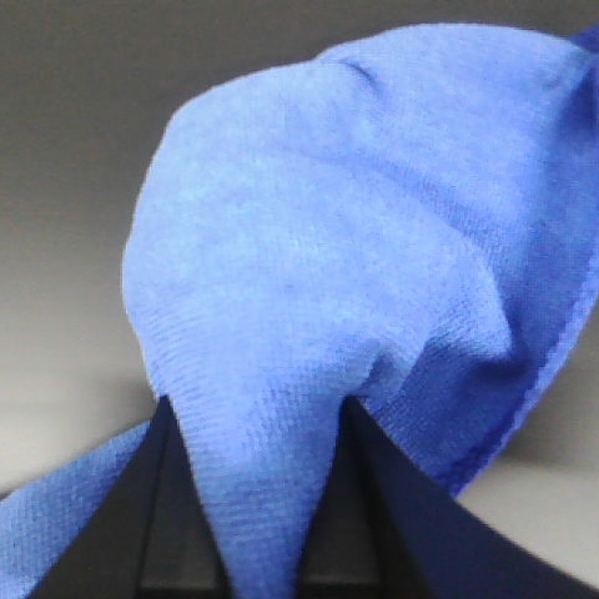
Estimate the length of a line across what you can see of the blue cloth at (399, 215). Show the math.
Real size ≈ 10.9 cm
Endpoints: (342, 45), (483, 467)
Size in the image = √((483 − 342)² + (467 − 45)²) = 445 px
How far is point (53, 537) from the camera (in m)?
0.141
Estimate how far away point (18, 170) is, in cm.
15.9
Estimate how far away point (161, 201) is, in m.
0.119
